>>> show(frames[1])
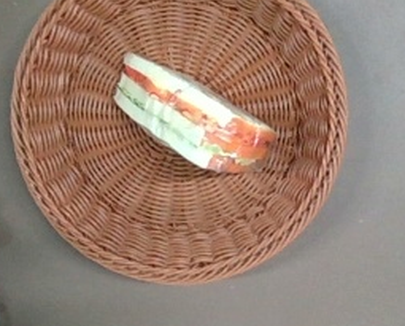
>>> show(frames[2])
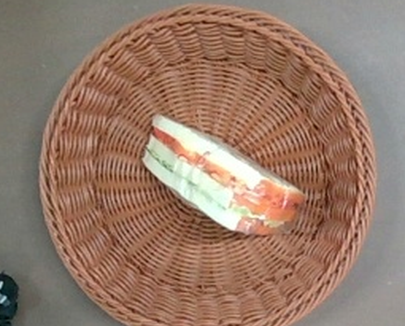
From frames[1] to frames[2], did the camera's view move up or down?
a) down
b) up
b
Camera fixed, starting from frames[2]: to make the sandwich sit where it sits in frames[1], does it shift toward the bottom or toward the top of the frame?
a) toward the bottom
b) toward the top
b
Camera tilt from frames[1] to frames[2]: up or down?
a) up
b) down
a
